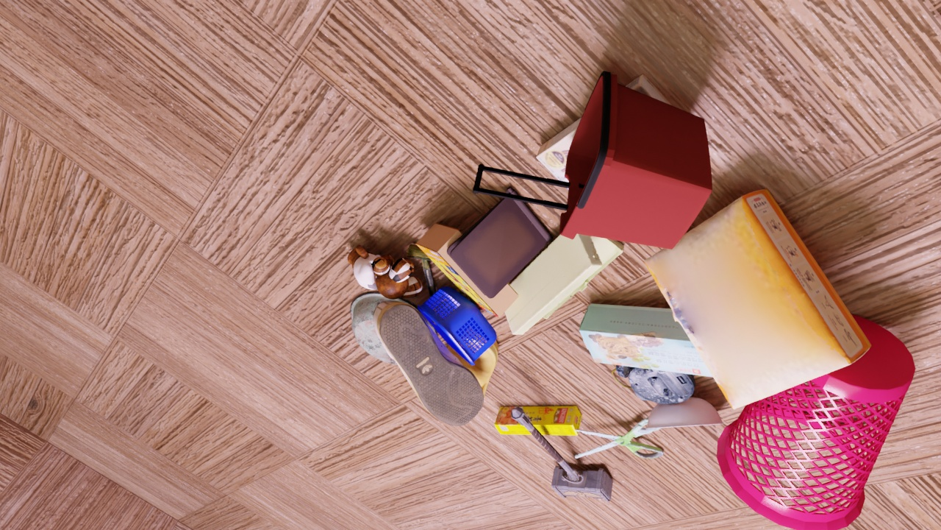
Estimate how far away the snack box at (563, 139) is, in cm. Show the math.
Edge pixels: (545, 169), (654, 86)
Actual size parallel to the image plane ~ 14.8 cm
Size in pixels = sqrt((654 - 545)**2 + (169 - 86)**2) = 137 px
Focal length ~ 670 px
Depth = focal length * actual size / size in pixels = 670 * 14.8 / 137 = 72.4 cm
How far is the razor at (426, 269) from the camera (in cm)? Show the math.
Edge pixels: (408, 245), (435, 291)
Actual size parallel to the image plane ~ 7.8 cm
Size in pixels = sqrt((435 - 408)**2 + (291 - 245)**2) = 53 px
Depth = focal length * actual size / size in pixels = 670 * 7.8 / 53 = 98.6 cm
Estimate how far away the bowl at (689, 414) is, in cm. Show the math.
Edge pixels: (646, 425), (722, 420)
Actual size parallel to the image plane ~ 11.0 cm
Size in pixels = sqrt((722 - 646)**2 + (425 - 420)**2) = 76 px
Depth = focal length * actual size / size in pixels = 670 * 11.0 / 76 = 97.0 cm
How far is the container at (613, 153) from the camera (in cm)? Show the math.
Edge pixels: (473, 189), (703, 122)
Actual size parallel to the image plane ~ 23.2 cm
Size in pixels = sqrt((703 - 473)**2 + (189 - 122)**2) = 240 px
Depth = focal length * actual size / size in pixels = 670 * 23.2 / 240 = 64.8 cm
